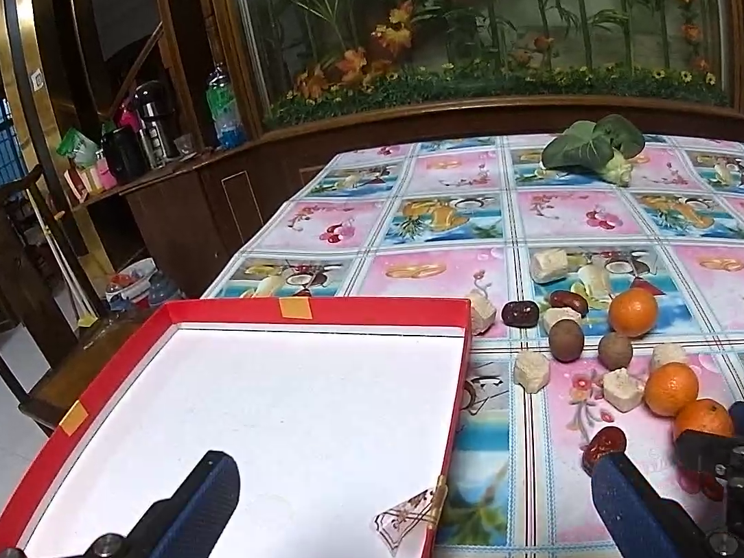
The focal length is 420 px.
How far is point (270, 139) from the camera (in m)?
1.33
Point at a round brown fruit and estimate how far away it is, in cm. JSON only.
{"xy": [566, 335], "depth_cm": 25.1}
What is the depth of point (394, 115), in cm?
124.5
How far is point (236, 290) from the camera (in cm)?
38.3
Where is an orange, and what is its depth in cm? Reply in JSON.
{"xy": [673, 386], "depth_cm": 19.5}
